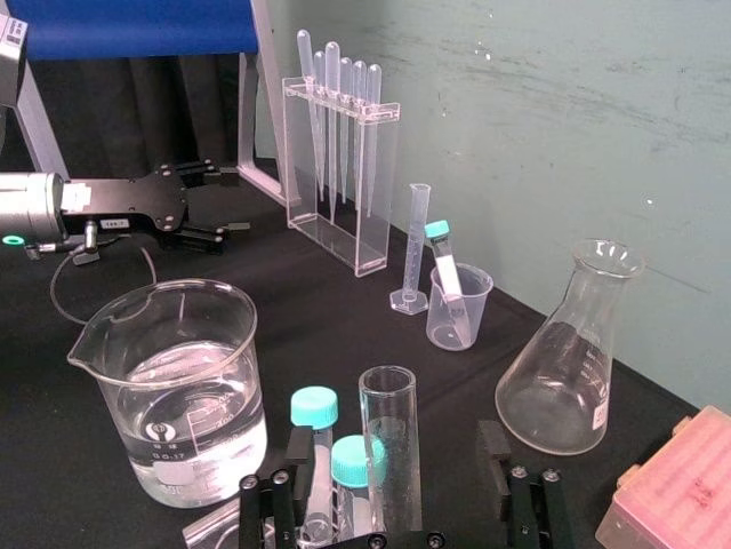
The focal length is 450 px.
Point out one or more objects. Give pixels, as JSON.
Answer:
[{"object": "test tube", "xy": [390, 458]}]

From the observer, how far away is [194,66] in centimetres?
83.2

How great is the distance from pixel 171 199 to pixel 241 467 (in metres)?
0.24

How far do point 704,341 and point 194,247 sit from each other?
2.103ft

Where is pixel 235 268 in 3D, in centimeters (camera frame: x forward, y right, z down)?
(53.1, -15.8, -1.6)

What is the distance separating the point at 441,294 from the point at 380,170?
0.16 m

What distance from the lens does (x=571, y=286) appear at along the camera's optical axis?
0.960ft

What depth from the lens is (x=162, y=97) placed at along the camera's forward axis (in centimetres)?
94.9

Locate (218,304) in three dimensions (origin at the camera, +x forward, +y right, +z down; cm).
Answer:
(29.6, -10.0, 1.5)

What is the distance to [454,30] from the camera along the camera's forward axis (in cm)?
77.2

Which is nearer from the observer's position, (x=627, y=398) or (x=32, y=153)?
(x=627, y=398)

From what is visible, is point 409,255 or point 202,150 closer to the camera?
point 409,255

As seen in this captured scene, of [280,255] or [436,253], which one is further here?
[280,255]

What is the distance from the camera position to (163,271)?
518mm

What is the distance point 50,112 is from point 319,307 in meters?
0.91

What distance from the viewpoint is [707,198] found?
54.2 cm

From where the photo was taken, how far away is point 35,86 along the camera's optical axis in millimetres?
470

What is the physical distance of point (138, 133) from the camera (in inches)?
40.09
